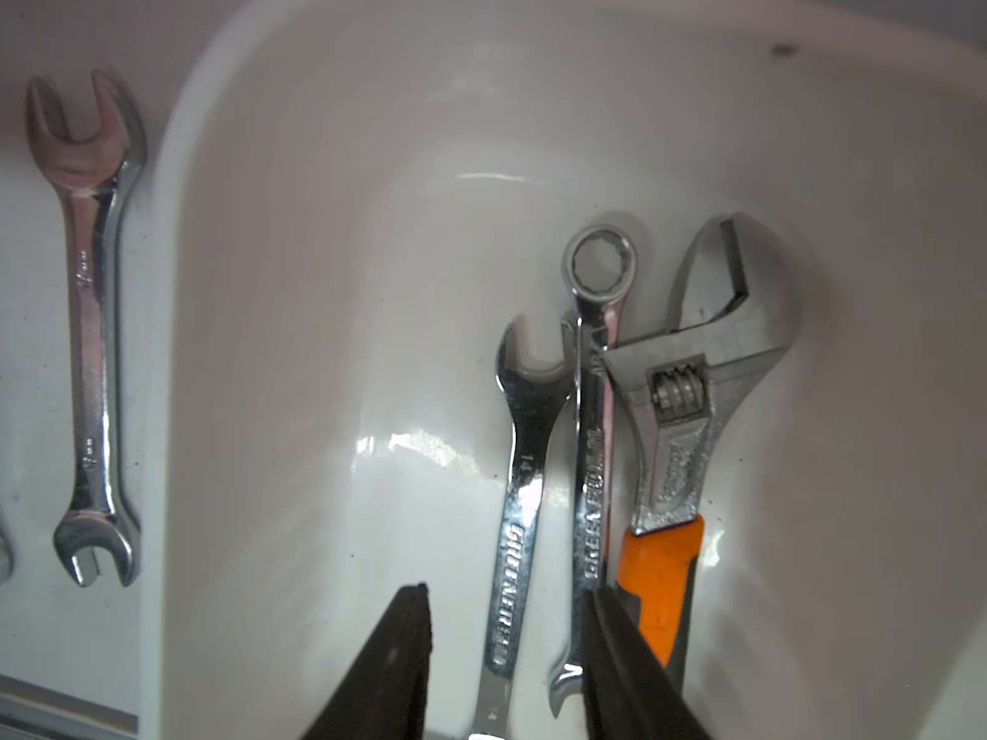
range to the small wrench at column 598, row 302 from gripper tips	0.087 m.
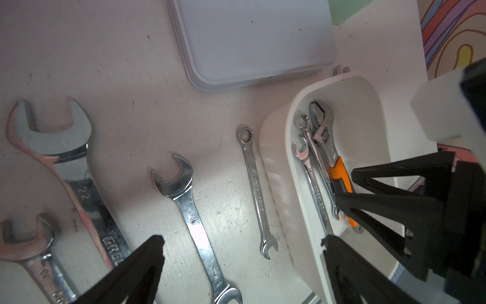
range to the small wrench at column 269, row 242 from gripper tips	0.126 m.
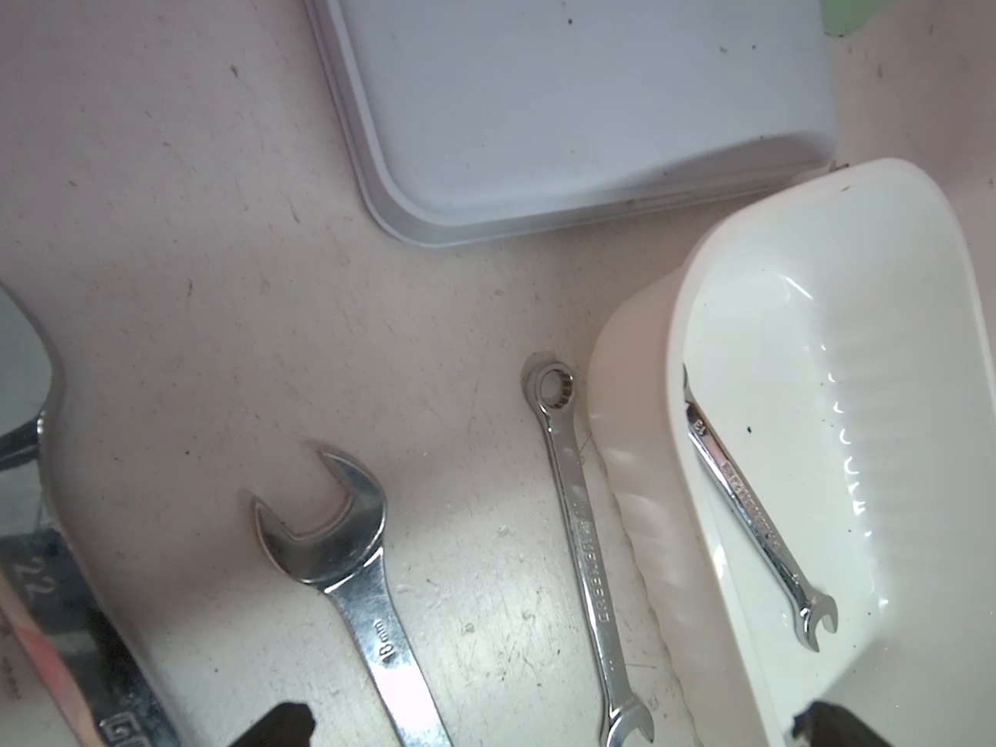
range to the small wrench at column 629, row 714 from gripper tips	0.122 m.
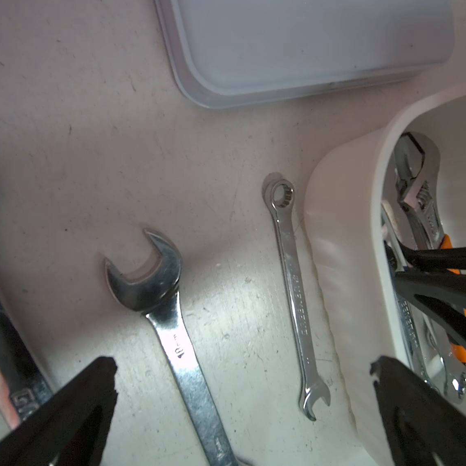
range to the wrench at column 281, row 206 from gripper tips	0.095 m.
